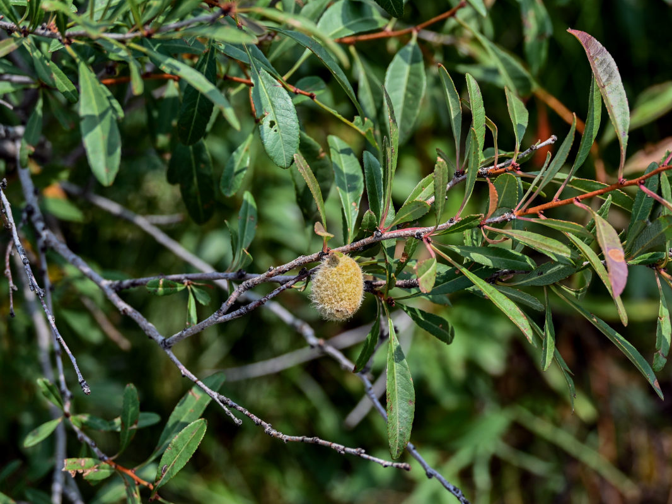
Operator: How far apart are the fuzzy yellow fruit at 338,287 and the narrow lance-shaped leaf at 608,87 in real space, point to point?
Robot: approximately 0.103 m
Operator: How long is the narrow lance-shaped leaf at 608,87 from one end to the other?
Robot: approximately 0.044 m
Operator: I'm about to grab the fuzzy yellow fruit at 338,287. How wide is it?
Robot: approximately 0.016 m
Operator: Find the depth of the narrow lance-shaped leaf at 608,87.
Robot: approximately 0.252 m
